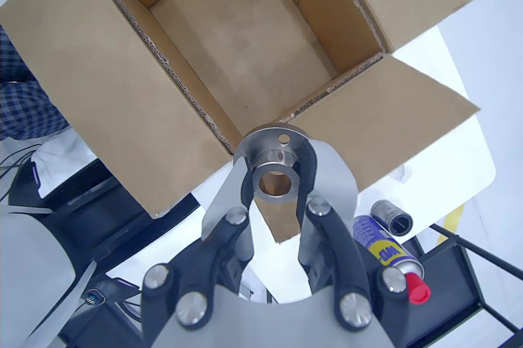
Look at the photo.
[request] whats closer to the camera the small metal flanged bushing at (268, 147) or the grey metal cylinder at (395, 220)
[reply] small metal flanged bushing
[request] What width must the gripper clear to close on the grey metal cylinder at (395, 220) in centimeters?
[reply] 4.8
[request] Longest visible extent of the grey metal cylinder at (395, 220) in centimeters?
[reply] 8.6
